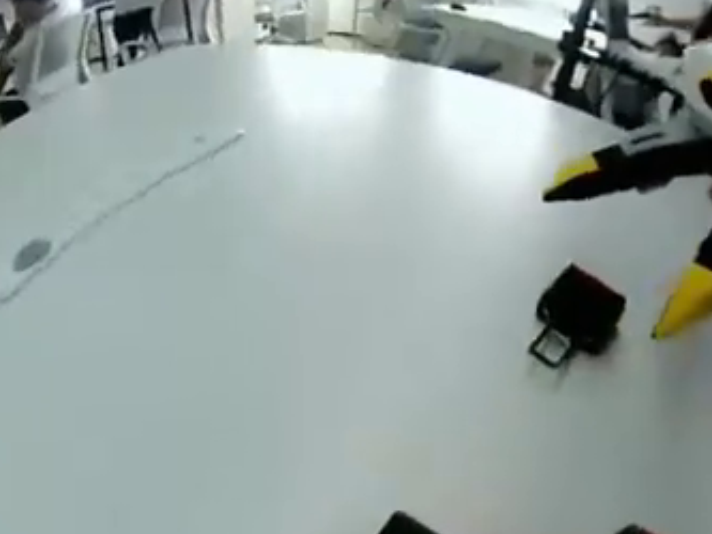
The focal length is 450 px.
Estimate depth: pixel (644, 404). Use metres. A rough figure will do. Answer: The camera is 0.22 m from pixel (644, 404).
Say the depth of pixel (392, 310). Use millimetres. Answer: I'd say 269 mm.
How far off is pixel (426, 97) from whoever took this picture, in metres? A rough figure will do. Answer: Depth: 0.63 m.
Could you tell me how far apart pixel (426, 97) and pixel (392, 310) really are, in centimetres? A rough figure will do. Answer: About 46 cm.
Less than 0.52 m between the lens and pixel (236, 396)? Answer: Yep
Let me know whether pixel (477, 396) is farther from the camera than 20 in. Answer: Nope
